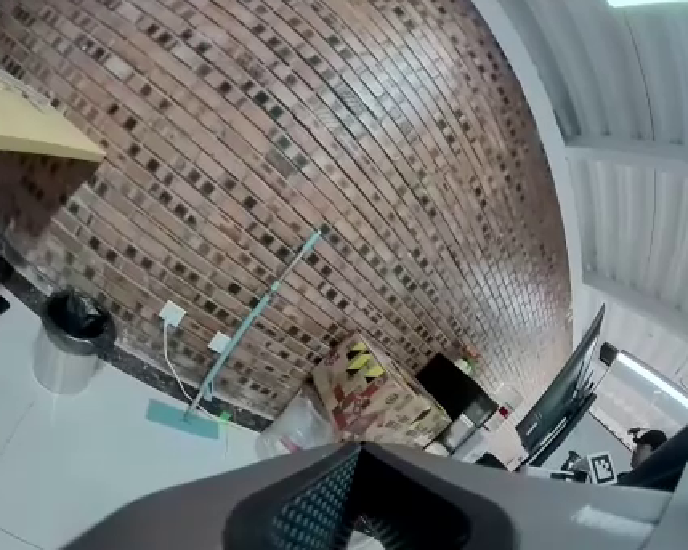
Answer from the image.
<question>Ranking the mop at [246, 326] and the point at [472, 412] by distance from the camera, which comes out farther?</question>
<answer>the point at [472, 412]</answer>
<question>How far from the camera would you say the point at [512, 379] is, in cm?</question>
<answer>198.6 centimeters</answer>
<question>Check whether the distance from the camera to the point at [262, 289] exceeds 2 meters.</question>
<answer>no</answer>
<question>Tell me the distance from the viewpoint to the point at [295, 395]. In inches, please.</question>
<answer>46.4 inches</answer>
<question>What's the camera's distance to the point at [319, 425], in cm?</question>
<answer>93.8 centimeters</answer>
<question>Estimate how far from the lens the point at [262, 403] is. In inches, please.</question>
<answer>44.3 inches</answer>
